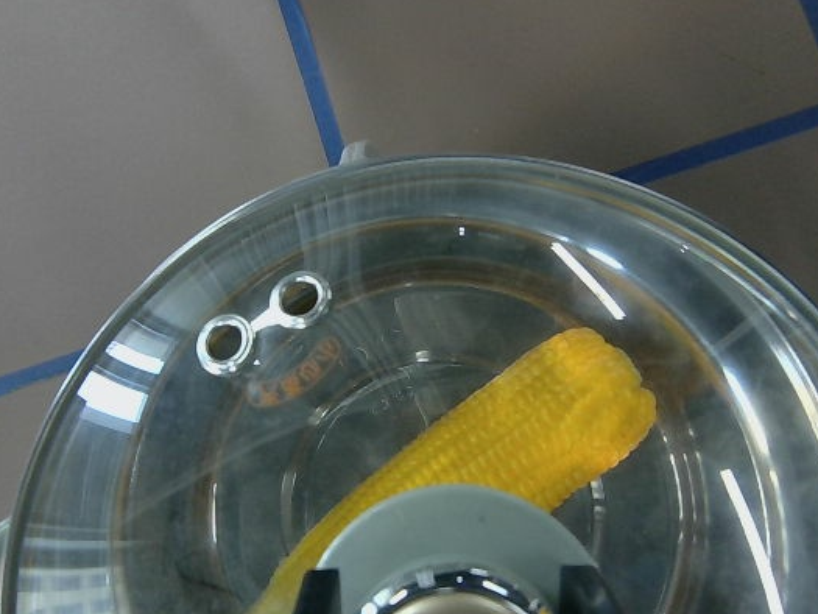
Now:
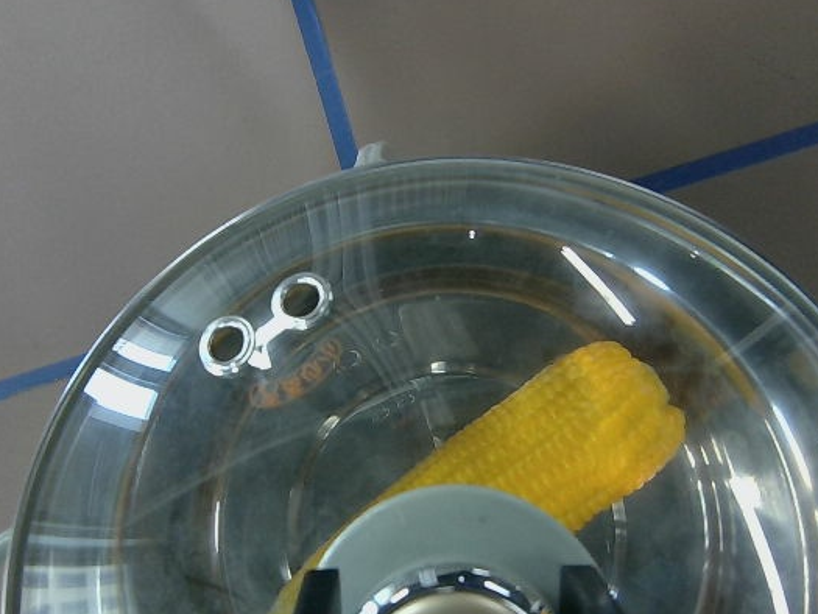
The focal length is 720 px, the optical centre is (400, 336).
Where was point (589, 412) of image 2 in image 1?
[564, 394]
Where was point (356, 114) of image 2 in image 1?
[342, 113]
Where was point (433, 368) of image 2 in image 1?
[418, 357]
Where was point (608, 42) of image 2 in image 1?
[585, 40]
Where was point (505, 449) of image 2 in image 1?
[486, 431]
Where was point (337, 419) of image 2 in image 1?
[326, 410]
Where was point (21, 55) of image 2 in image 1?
[16, 59]
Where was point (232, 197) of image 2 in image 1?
[224, 195]
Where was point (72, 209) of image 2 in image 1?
[69, 209]
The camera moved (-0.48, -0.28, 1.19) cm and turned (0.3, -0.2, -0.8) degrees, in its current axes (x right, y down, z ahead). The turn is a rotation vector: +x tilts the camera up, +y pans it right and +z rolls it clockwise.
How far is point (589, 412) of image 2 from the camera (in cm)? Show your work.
Match in image 1: (564, 394)
Lens distortion: small
Without the rotation = (564, 394) rotated by (-0.3, 0.2, 0.8) degrees = (566, 400)
Parallax in x = 566 - 589 = -23 px
Pixels from centre = 566 - 400 = 166 px
Depth = (focal length × move right - pixels from centre × move ahead) / parallax = (720 × (-0.48) - 166 × 1.19) / (-23) = (-345.6 - 197.54) / (-23) = -543.14 / (-23) = 23.6 cm
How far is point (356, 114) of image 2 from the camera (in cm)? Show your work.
Match in image 1: (342, 113)
Lens distortion: small
Without the rotation = (342, 113) rotated by (-0.3, 0.2, 0.8) degrees = (348, 116)
Parallax in x = 348 - 356 = -8 px, too small to triangulate
Depth ≈ 34.8 cm
